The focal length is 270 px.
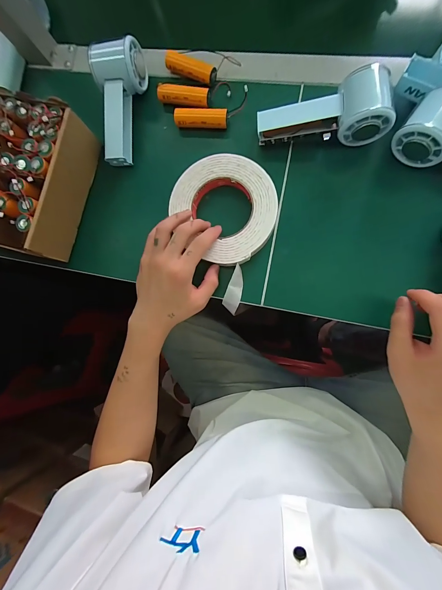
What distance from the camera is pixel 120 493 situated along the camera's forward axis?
0.29 meters

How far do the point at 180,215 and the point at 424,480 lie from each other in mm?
420

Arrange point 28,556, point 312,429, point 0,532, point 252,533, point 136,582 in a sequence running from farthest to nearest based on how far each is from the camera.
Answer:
point 0,532, point 312,429, point 28,556, point 252,533, point 136,582

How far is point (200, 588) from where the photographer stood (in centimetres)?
18.5

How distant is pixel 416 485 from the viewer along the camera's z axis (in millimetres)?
312

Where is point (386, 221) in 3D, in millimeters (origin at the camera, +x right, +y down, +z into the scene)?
(217, -96, 349)

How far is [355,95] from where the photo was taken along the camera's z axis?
0.30m

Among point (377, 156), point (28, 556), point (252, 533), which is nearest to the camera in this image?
point (252, 533)

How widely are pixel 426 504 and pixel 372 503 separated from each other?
91 mm

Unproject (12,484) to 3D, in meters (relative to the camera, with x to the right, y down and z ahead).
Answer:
(-0.513, 0.466, 0.654)

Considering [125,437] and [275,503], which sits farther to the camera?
[125,437]

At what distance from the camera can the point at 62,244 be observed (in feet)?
1.20

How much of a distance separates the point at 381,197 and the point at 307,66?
0.20 meters

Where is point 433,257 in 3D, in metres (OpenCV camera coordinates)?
(0.261, -0.046, 0.328)

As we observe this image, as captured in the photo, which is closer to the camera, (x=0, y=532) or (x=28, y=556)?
(x=28, y=556)

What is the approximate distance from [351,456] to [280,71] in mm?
562

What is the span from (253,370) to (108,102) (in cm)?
50.5

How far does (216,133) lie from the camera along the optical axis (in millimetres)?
371

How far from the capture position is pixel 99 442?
371 mm

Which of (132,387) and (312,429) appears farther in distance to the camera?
(312,429)

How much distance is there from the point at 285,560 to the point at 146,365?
0.777ft

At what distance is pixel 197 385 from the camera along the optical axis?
1.810 ft

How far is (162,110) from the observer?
0.38 meters
